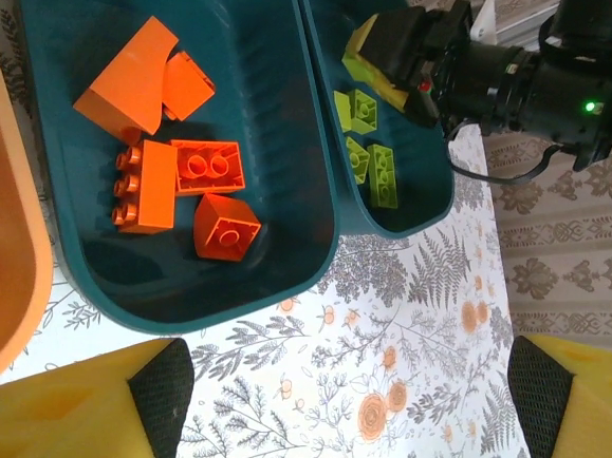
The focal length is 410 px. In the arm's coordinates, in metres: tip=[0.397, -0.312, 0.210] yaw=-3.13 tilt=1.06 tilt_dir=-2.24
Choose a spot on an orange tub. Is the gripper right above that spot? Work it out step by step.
Orange tub: at (24, 241)
Going straight down, the gripper lands at: (81, 343)
Error right in the image: about -0.044 m
Error up in the image: about 0.040 m
Image right, in the arm's axes = (cos(yaw), sin(yaw)) = (cos(-3.13), sin(-3.13)) = (-1.000, -0.012)
Image up, in the arm's axes = (-sin(yaw), cos(yaw)) = (0.012, -1.000)
Move = error right * image right + error up * image up = -0.044 * (-1.000, -0.012) + 0.040 * (0.012, -1.000) = (0.044, -0.039) m
Target = tip + move = (0.397, -0.312) + (0.044, -0.039) = (0.441, -0.351) m
Distance to move = sqrt(0.044^2 + (-0.039)^2) = 0.059 m
Lined up (within 0.02 m)? 0.059 >= 0.02, so no
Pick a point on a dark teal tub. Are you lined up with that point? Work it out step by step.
Dark teal tub: at (228, 4)
Going straight down, the gripper lands at: (81, 343)
Error right in the image: about 0.055 m
Error up in the image: about 0.241 m
Image right, in the arm's axes = (cos(yaw), sin(yaw)) = (cos(-3.13), sin(-3.13)) = (-1.000, -0.012)
Image up, in the arm's axes = (-sin(yaw), cos(yaw)) = (0.012, -1.000)
Move = error right * image right + error up * image up = 0.055 * (-1.000, -0.012) + 0.241 * (0.012, -1.000) = (-0.052, -0.242) m
Target = tip + move = (0.397, -0.312) + (-0.052, -0.242) = (0.345, -0.554) m
Distance to move = sqrt((-0.052)^2 + (-0.242)^2) = 0.248 m
Lined up (within 0.02 m)? 0.248 >= 0.02, so no
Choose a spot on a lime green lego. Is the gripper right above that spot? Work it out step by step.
Lime green lego: at (382, 161)
Going straight down, the gripper lands at: (81, 343)
Error right in the image: about 0.242 m
Error up in the image: about 0.170 m
Image right, in the arm's axes = (cos(yaw), sin(yaw)) = (cos(-3.13), sin(-3.13)) = (-1.000, -0.012)
Image up, in the arm's axes = (-sin(yaw), cos(yaw)) = (0.012, -1.000)
Move = error right * image right + error up * image up = 0.242 * (-1.000, -0.012) + 0.170 * (0.012, -1.000) = (-0.240, -0.173) m
Target = tip + move = (0.397, -0.312) + (-0.240, -0.173) = (0.157, -0.485) m
Distance to move = sqrt((-0.240)^2 + (-0.173)^2) = 0.296 m
Lined up (within 0.02 m)? 0.296 >= 0.02, so no
